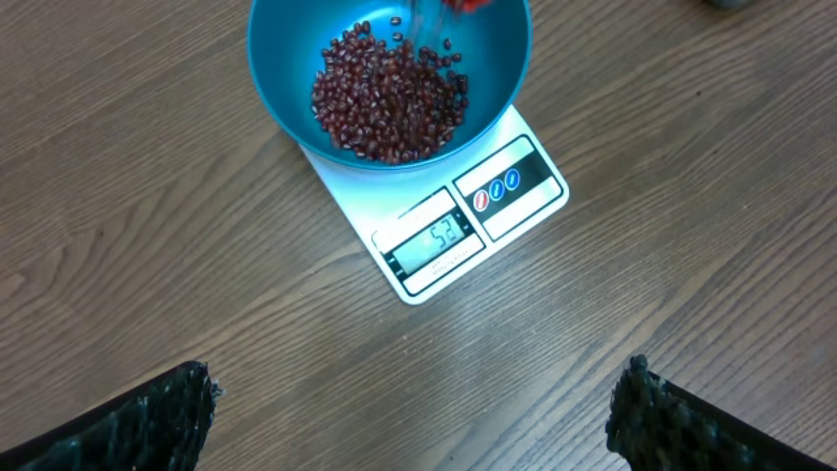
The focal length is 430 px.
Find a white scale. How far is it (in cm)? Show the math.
Location: (440, 213)
Edge pixels: (356, 229), (522, 120)
Apparent size = √((522 - 356)² + (229 - 120)²) = 199 px
Real size ≈ 15.0 cm
Distance = focal length · real size / apparent size = 430 · 15.0 / 199 = 32.4 cm
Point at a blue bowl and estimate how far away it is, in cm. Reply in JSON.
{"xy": [294, 26], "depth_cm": 28.5}
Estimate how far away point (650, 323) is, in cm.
32.2
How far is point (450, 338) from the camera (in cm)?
32.2
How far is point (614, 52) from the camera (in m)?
0.352
